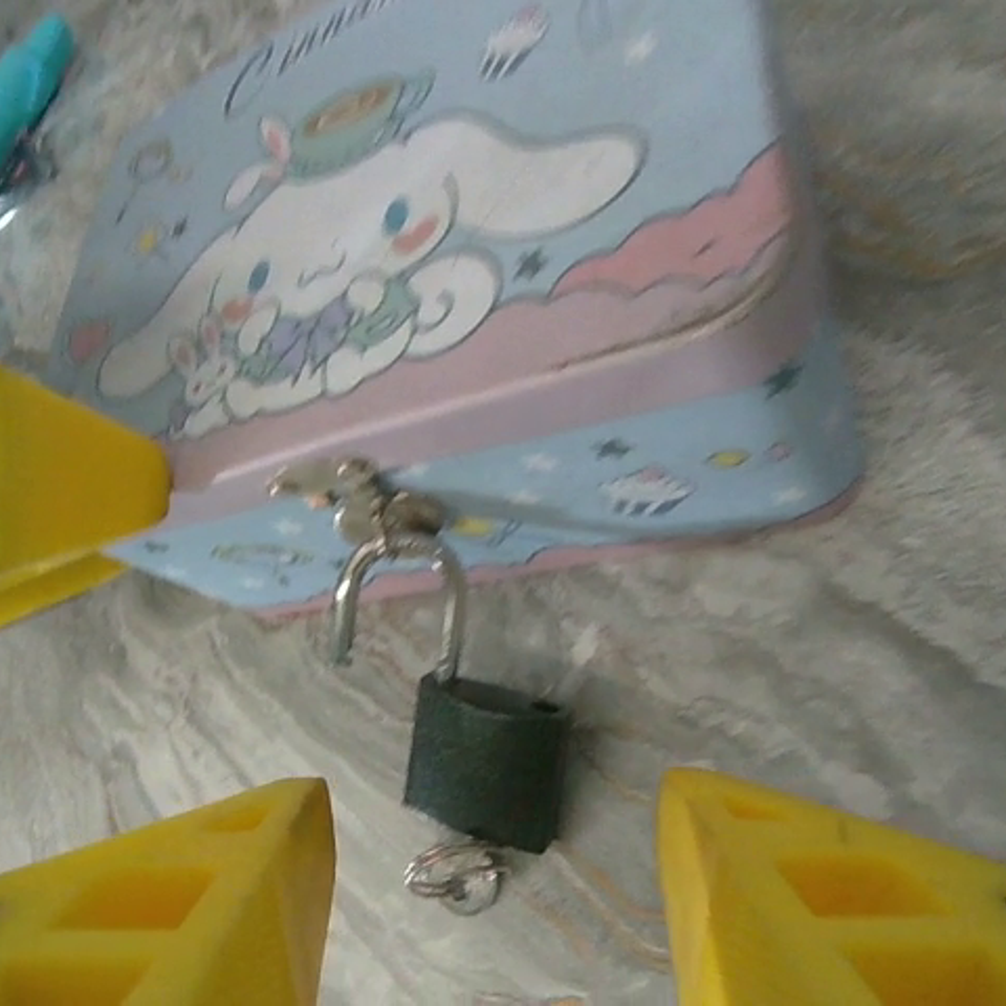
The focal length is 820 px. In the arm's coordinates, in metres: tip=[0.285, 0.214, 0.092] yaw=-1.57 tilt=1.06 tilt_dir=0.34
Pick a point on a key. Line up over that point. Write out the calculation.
Key: pixel (453, 877)
Going straight down, the gripper lands at: (706, 870)
Offset right in the picture ≈ -0.054 m
Offset up in the picture ≈ 0.003 m
Picture right, in the arm's axes = (cos(yaw), sin(yaw)) = (cos(-1.57), sin(-1.57)) = (0.001, -1.000)
Picture up, in the arm's axes = (-sin(yaw), cos(yaw)) = (1.000, 0.001)
Move = offset right × picture right + offset up × picture up = -0.054 × (0.001, -1.000) + 0.003 × (1.000, 0.001) = (0.003, 0.054) m
Target = tip + move = (0.285, 0.214) + (0.003, 0.054) = (0.288, 0.268) m
Distance to move = √(0.003² + 0.054²) = 0.054 m
Lined up before moving (within 0.02 m)? 0.054 ≥ 0.02, so no
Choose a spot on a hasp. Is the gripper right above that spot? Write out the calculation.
Hasp: pixel (367, 499)
Going straight down, the gripper lands at: (706, 870)
Offset right in the picture ≈ -0.034 m
Offset up in the picture ≈ 0.060 m
Picture right, in the arm's axes = (cos(yaw), sin(yaw)) = (cos(-1.57), sin(-1.57)) = (0.001, -1.000)
Picture up, in the arm's axes = (-sin(yaw), cos(yaw)) = (1.000, 0.001)
Move = offset right × picture right + offset up × picture up = -0.034 × (0.001, -1.000) + 0.060 × (1.000, 0.001) = (0.060, 0.034) m
Target = tip + move = (0.285, 0.214) + (0.060, 0.034) = (0.345, 0.248) m
Distance to move = √(0.060² + 0.034²) = 0.069 m
Lined up (within 0.02 m)? 0.069 ≥ 0.02, so no
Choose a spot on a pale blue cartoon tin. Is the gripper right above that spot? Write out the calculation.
Pale blue cartoon tin: pixel (506, 273)
Going straight down, the gripper lands at: (706, 870)
Offset right in the picture ≈ 0.006 m, after correcting for the viewing angle (in raw pixels, the point is left of the landing spot)
Offset up in the picture ≈ 0.080 m
Picture right, in the arm's axes = (cos(yaw), sin(yaw)) = (cos(-1.57), sin(-1.57)) = (0.001, -1.000)
Picture up, in the arm's axes = (-sin(yaw), cos(yaw)) = (1.000, 0.001)
Move = offset right × picture right + offset up × picture up = 0.006 × (0.001, -1.000) + 0.080 × (1.000, 0.001) = (0.080, -0.006) m
Target = tip + move = (0.285, 0.214) + (0.080, -0.006) = (0.365, 0.208) m
Distance to move = √(0.080² + (-0.006)²) = 0.080 m
Lined up (within 0.02 m)? 0.080 ≥ 0.02, so no
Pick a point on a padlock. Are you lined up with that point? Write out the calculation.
Padlock: pixel (485, 759)
Going straight down, the gripper lands at: (706, 870)
Offset right in the picture ≈ -0.033 m
Offset up in the picture ≈ 0.021 m
Picture right, in the arm's axes = (cos(yaw), sin(yaw)) = (cos(-1.57), sin(-1.57)) = (0.001, -1.000)
Picture up, in the arm's axes = (-sin(yaw), cos(yaw)) = (1.000, 0.001)
Move = offset right × picture right + offset up × picture up = -0.033 × (0.001, -1.000) + 0.021 × (1.000, 0.001) = (0.021, 0.033) m
Target = tip + move = (0.285, 0.214) + (0.021, 0.033) = (0.306, 0.247) m
Distance to move = √(0.021² + 0.033²) = 0.039 m
Lined up (within 0.02 m)? 0.039 ≥ 0.02, so no
